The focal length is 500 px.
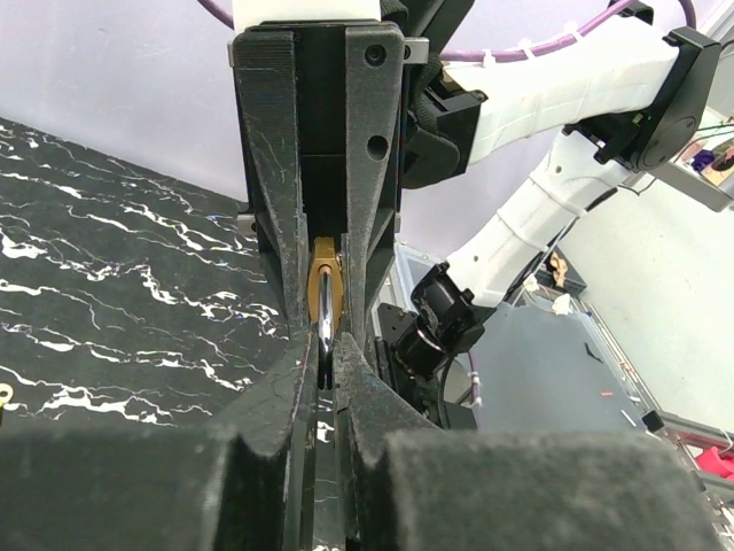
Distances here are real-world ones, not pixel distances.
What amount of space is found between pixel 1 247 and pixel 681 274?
2.817m

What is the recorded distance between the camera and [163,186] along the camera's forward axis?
68.2cm

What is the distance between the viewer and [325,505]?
44.6 cm

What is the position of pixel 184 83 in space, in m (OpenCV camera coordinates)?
(-0.249, -0.261, 0.657)

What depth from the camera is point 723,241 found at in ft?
7.956

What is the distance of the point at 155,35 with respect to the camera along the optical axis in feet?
2.021

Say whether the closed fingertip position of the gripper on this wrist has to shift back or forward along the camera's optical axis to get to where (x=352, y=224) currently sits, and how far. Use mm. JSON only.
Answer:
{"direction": "forward", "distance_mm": 33}

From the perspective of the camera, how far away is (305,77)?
0.629ft

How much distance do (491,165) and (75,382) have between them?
26.13 inches

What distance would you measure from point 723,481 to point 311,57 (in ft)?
3.038

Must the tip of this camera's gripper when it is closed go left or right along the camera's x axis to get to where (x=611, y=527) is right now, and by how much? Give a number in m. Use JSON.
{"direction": "right", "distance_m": 0.028}

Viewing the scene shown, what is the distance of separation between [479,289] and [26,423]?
0.443 m

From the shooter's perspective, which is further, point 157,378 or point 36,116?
point 36,116

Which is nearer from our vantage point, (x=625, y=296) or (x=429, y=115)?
(x=429, y=115)

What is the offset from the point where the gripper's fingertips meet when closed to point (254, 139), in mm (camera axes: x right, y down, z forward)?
(-29, -70, 34)

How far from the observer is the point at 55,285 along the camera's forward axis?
1.560ft

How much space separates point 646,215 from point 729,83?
2.826 feet

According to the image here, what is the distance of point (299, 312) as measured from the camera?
0.174 m

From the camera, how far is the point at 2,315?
1.390ft

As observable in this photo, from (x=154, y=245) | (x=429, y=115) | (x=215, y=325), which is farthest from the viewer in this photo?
(x=154, y=245)

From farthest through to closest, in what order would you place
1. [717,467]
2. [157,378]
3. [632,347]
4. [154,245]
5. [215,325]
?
[632,347]
[717,467]
[154,245]
[215,325]
[157,378]

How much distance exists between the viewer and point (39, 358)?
1.348 feet

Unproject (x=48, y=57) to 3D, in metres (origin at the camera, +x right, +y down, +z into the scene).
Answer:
(-0.415, -0.284, 0.616)

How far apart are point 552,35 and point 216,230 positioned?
0.526 meters

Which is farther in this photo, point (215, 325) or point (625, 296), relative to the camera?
point (625, 296)

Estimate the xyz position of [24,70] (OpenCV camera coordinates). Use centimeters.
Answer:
(-45.2, -27.1, 62.1)

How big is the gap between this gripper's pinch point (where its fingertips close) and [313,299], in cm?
3.0
